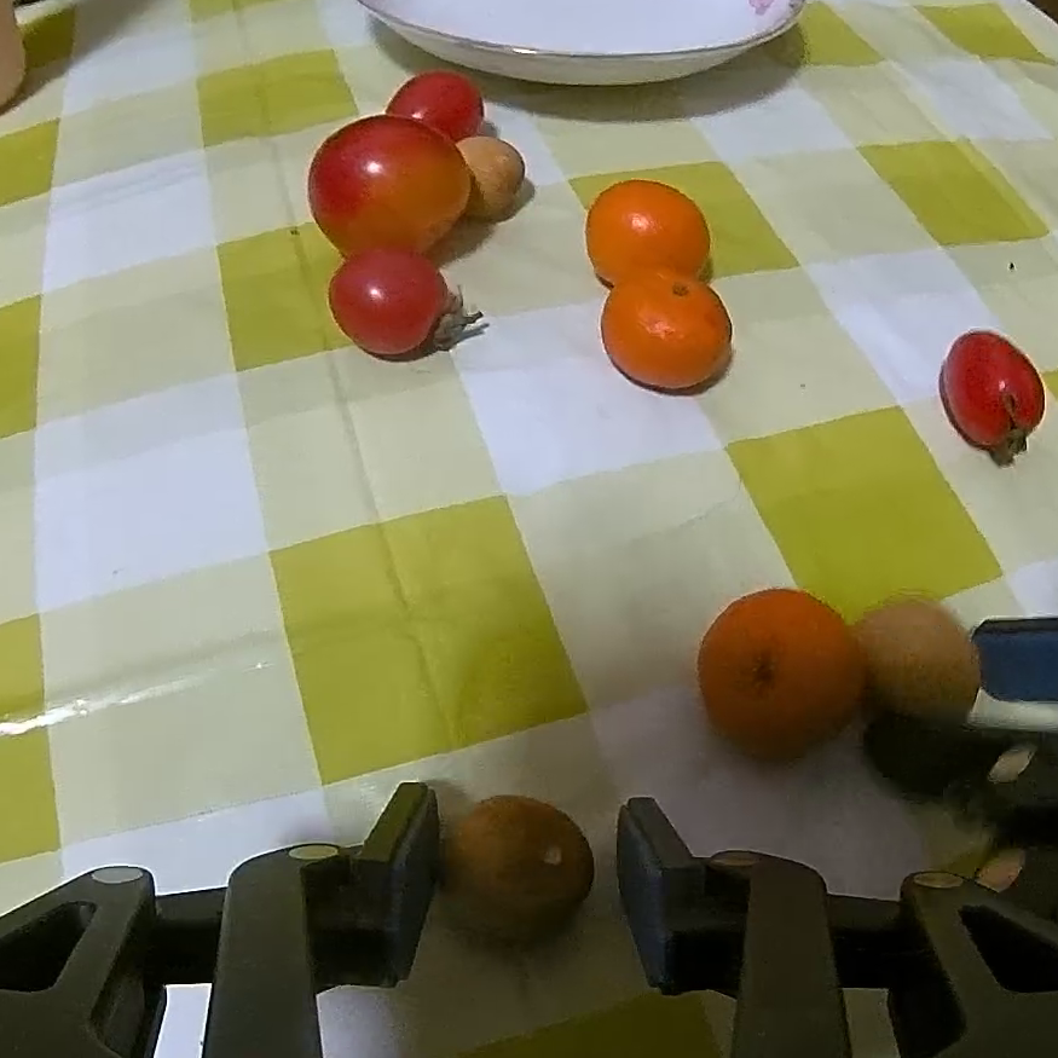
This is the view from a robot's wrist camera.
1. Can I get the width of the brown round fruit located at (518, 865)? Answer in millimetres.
26 mm
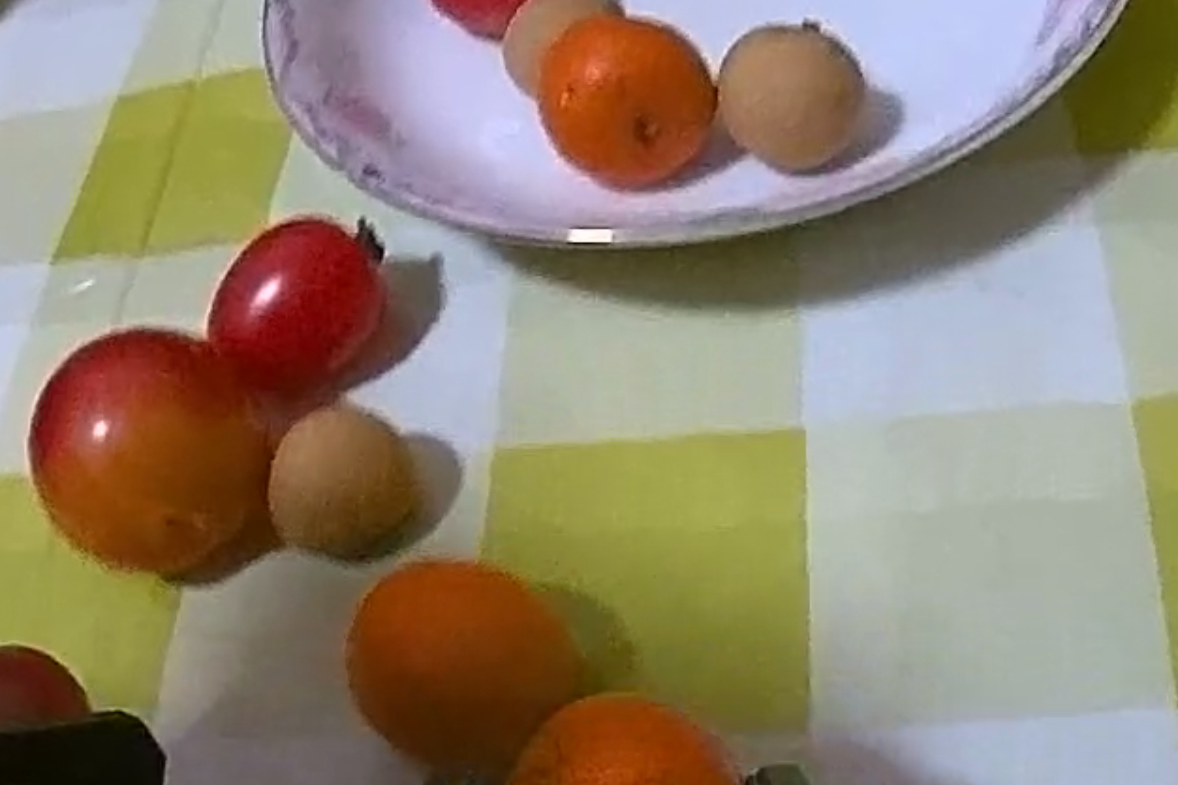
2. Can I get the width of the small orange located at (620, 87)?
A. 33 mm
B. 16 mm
A
